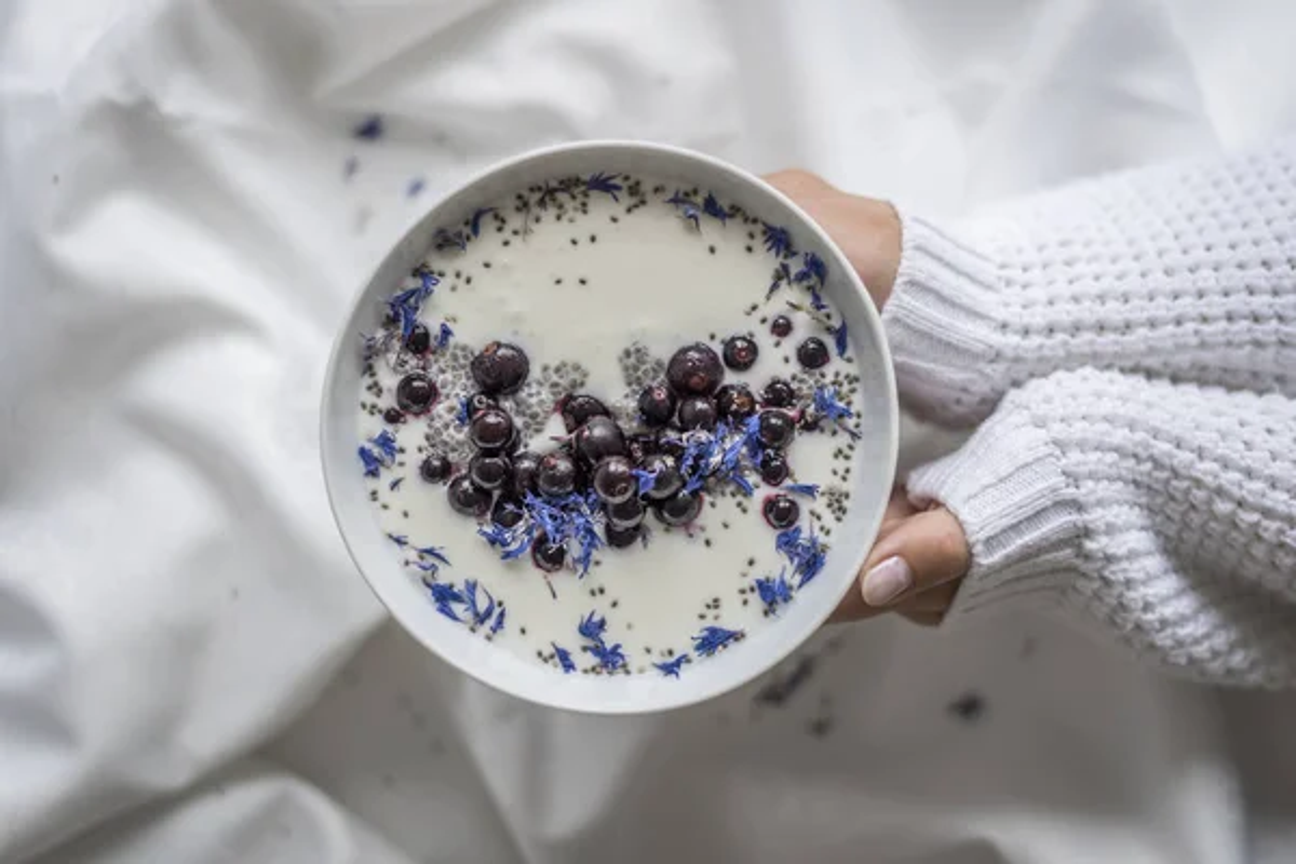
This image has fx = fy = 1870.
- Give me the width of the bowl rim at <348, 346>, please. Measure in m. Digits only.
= 0.145
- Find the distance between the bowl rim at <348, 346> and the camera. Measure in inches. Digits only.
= 18.6
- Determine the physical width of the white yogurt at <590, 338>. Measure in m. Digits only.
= 0.126
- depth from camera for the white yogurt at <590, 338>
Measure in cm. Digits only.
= 47.7
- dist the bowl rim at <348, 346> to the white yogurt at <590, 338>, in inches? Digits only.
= 2.4
